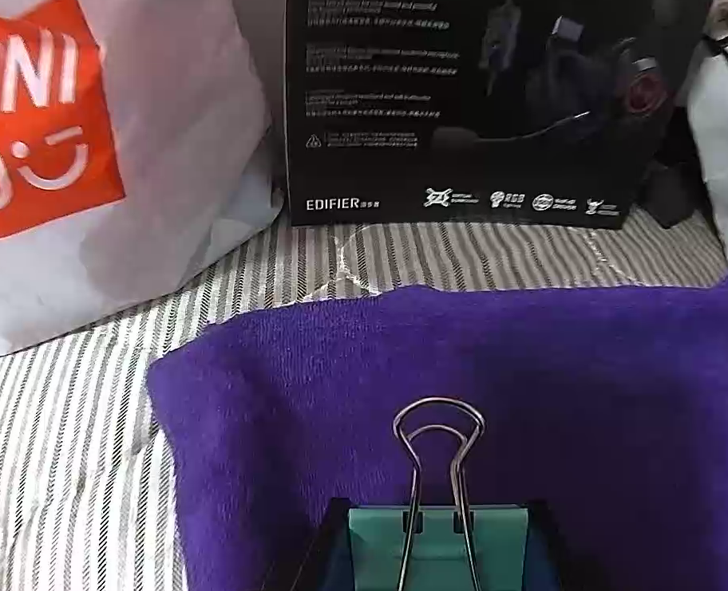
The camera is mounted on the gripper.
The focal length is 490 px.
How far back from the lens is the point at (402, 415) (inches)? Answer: 6.8 inches from the camera.
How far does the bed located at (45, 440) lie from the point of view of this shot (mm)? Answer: The depth is 178 millimetres.
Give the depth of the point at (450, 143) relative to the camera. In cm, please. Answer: Roughly 24.4 centimetres.
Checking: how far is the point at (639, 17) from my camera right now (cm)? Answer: Around 18.9 centimetres.
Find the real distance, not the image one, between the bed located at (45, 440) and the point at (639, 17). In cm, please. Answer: Best guess: 33.8 centimetres.
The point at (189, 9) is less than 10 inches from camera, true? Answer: Yes.
